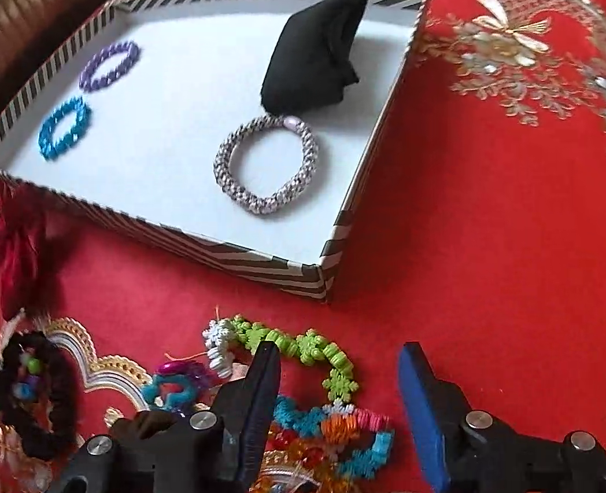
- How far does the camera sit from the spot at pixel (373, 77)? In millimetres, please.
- around 201 millimetres
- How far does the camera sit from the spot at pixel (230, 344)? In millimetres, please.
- around 136 millimetres
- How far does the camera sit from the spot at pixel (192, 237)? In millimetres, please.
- around 123 millimetres
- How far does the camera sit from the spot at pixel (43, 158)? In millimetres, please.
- around 227 millimetres
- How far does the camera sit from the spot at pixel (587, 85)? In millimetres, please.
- around 185 millimetres
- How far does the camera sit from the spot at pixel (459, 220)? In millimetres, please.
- around 152 millimetres
